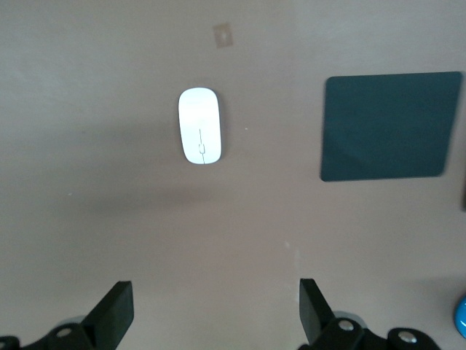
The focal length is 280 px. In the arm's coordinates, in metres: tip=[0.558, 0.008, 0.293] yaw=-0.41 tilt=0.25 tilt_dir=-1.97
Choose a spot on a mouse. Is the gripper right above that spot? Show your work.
Mouse: pixel (198, 103)
Where the gripper would land: (227, 154)
Offset right in the image: about -0.040 m
Offset up in the image: about 0.080 m
Image right, in the arm's axes = (cos(yaw), sin(yaw)) = (cos(-0.41), sin(-0.41)) = (0.917, -0.399)
Image up, in the arm's axes = (-sin(yaw), cos(yaw)) = (0.399, 0.917)
Move = offset right * image right + offset up * image up = -0.040 * (0.917, -0.399) + 0.080 * (0.399, 0.917) = (-0.005, 0.089) m
Target = tip + move = (0.558, 0.008) + (-0.005, 0.089) = (0.553, 0.097) m
Length of the move = sqrt((-0.005)^2 + 0.089^2) = 0.089 m
Lined up (within 0.02 m)? 0.089 >= 0.02, so no
